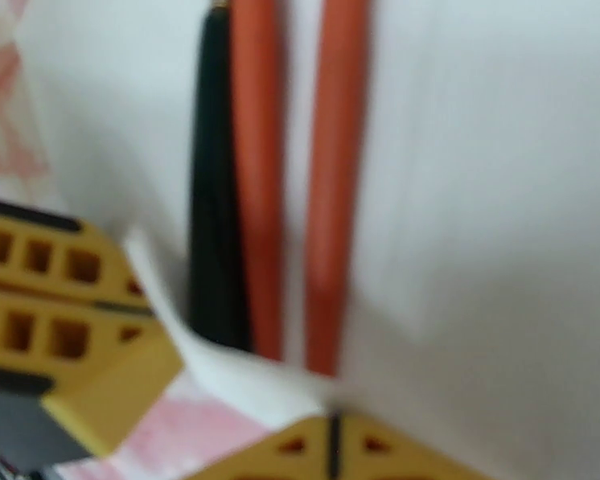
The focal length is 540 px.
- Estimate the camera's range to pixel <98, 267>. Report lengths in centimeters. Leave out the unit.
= 12.9
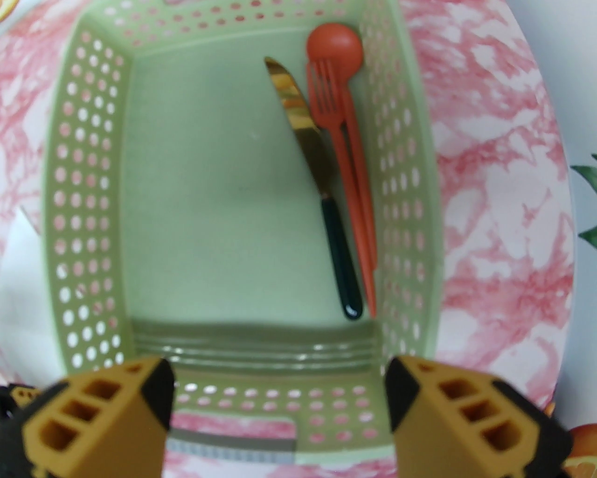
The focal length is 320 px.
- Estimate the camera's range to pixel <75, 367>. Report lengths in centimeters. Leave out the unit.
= 15.5
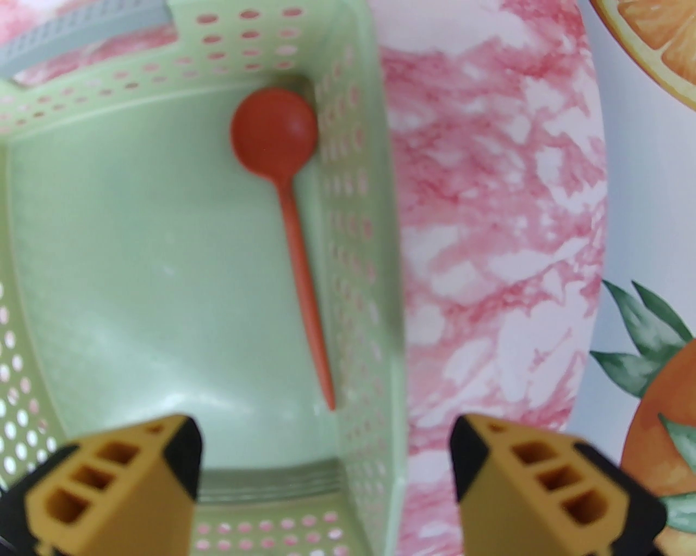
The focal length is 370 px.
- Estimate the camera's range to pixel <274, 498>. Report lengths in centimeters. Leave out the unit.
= 20.9
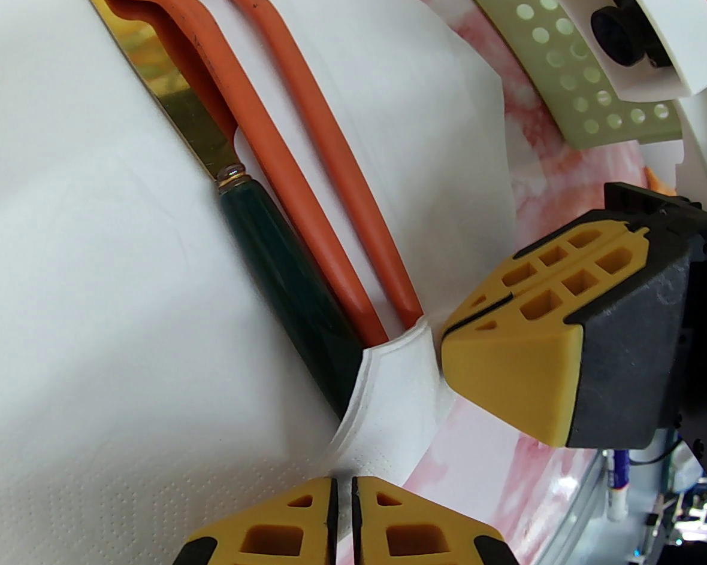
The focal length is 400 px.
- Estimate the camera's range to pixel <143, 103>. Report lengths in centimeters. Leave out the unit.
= 7.2
